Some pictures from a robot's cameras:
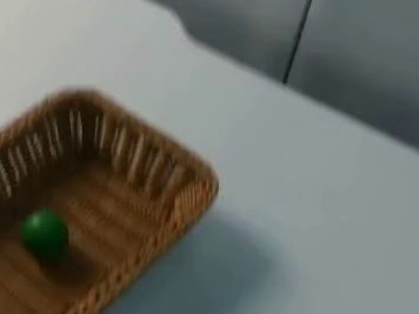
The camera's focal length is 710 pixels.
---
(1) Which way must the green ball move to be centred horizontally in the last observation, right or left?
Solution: right
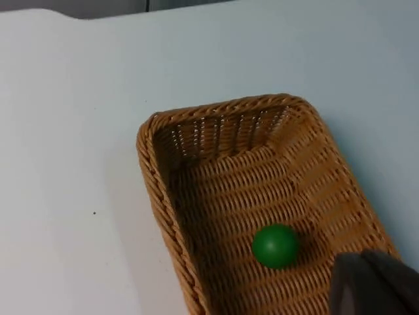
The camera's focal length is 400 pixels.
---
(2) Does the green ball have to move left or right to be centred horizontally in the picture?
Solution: left
